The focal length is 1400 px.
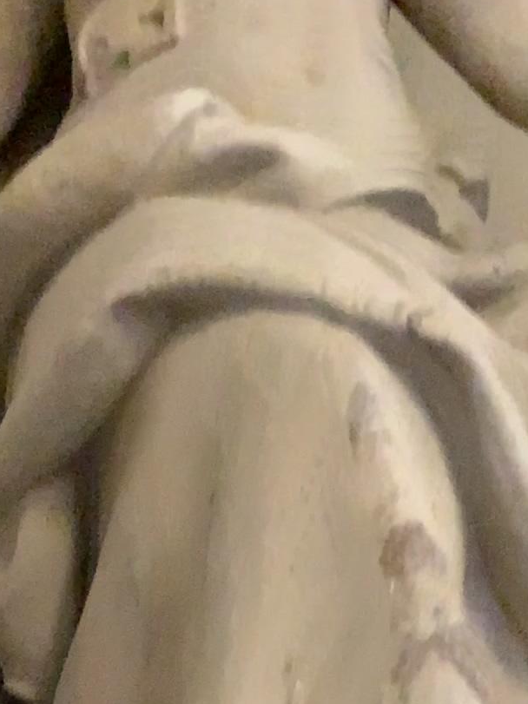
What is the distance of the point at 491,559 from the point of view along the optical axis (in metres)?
1.21

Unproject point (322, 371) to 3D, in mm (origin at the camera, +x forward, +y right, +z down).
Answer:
(1135, 47, 16)

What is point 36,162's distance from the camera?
5.18 feet

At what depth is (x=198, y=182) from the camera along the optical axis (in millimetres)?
1579

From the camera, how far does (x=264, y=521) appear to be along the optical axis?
42.7 inches

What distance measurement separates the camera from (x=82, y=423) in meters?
1.30

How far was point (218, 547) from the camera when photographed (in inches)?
43.2

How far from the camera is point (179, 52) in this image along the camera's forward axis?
2125 millimetres

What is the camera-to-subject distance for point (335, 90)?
209 cm

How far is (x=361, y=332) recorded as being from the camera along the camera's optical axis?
3.85 ft
